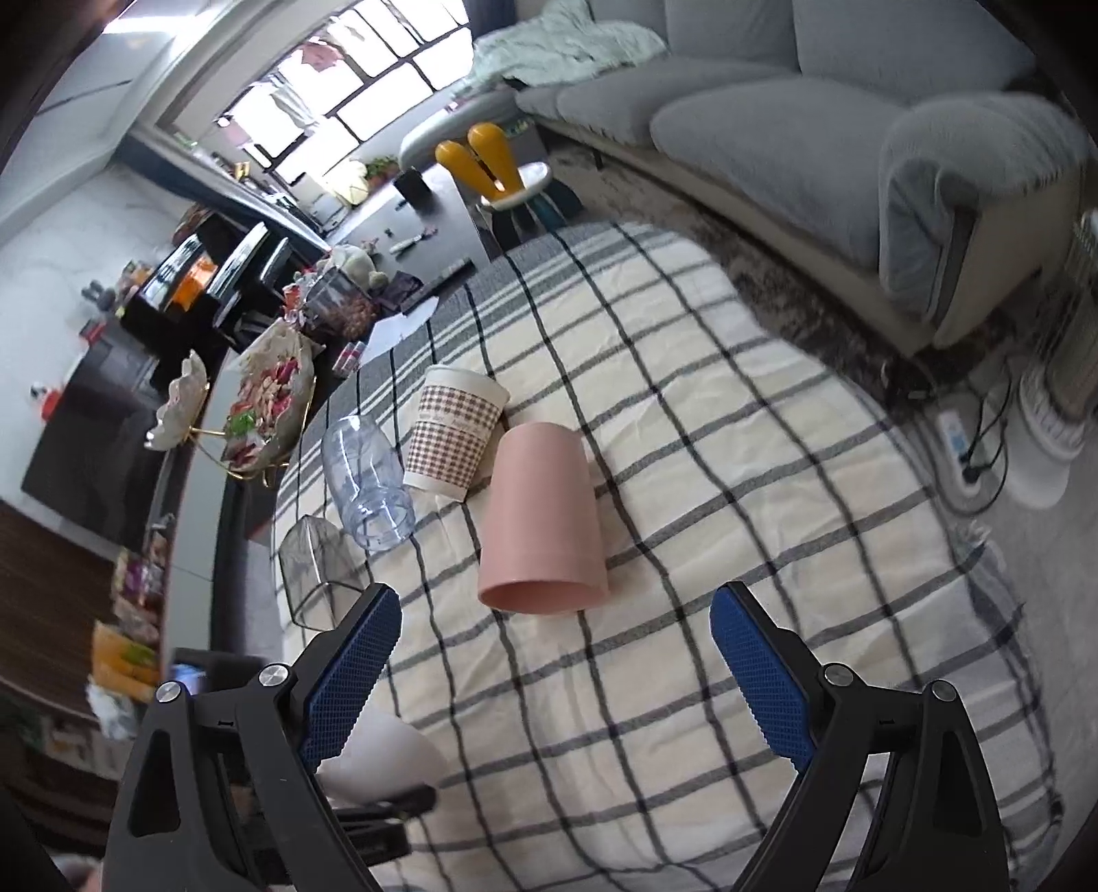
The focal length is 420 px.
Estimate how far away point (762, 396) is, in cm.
26.0
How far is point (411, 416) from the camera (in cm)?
41.5
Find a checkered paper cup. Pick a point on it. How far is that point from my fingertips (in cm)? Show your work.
Where the fingertips would meet: pixel (559, 588), depth ≈ 12.9 cm
Checkered paper cup: pixel (463, 404), depth ≈ 30.6 cm
Ahead = object depth - fingertip depth = 30.6 - 12.9 = 17.7 cm
Right of the fingertips ≈ -6.9 cm
Down from the fingertips ≈ -8.7 cm
Straight-line distance = √(ahead² + right² + down²) = √(17.7² + (-6.9)² + (-8.7)²) = 20.9 cm
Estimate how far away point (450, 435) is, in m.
0.30
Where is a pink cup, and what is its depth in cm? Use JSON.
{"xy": [543, 562], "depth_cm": 20.8}
